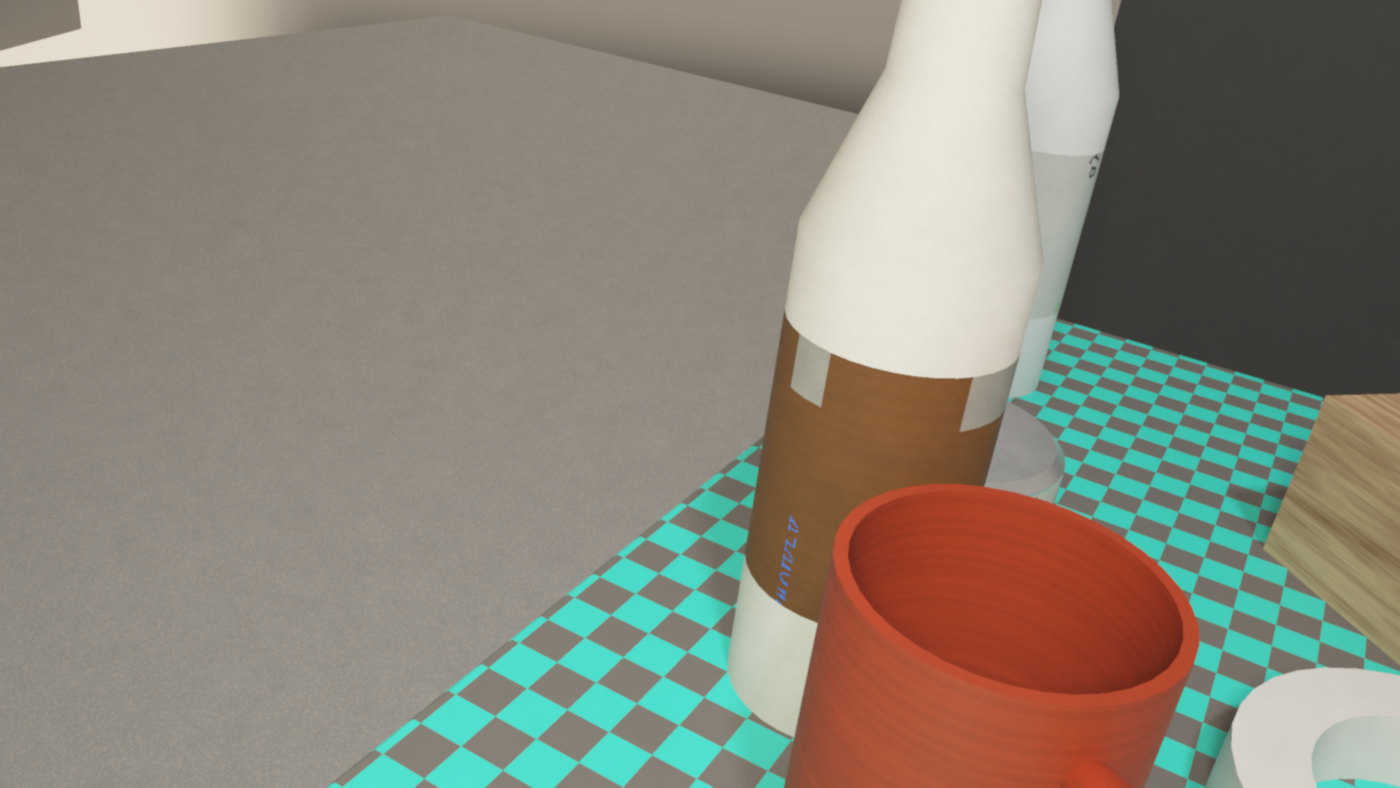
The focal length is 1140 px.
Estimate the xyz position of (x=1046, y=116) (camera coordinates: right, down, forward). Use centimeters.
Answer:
(14.3, -11.4, 47.1)

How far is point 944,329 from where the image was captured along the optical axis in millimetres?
259

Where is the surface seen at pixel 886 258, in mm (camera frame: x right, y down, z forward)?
(42, -30, 256)

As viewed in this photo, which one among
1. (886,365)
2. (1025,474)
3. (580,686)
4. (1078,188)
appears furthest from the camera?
(1078,188)

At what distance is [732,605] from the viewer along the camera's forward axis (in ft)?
1.207

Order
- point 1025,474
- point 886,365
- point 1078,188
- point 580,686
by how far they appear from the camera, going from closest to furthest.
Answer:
1. point 886,365
2. point 580,686
3. point 1025,474
4. point 1078,188

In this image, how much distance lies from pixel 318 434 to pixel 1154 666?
6.969 feet

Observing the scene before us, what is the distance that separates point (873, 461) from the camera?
0.276 m

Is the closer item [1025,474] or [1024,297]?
[1024,297]

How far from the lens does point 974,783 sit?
20.8 centimetres

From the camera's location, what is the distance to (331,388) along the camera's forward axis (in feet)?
7.743

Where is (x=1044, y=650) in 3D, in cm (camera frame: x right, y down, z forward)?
(8.1, 6.0, 26.9)

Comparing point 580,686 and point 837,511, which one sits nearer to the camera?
point 837,511

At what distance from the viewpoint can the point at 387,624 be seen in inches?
68.10

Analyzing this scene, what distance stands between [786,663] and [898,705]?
101 mm

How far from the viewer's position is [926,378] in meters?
0.265

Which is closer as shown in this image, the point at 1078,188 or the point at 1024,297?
the point at 1024,297

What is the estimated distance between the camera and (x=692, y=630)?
354 mm

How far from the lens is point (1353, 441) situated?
397 mm

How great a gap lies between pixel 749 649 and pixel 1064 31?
0.965 feet

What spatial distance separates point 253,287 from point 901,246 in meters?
2.754

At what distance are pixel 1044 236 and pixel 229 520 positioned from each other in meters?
1.725

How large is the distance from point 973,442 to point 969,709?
0.296 ft
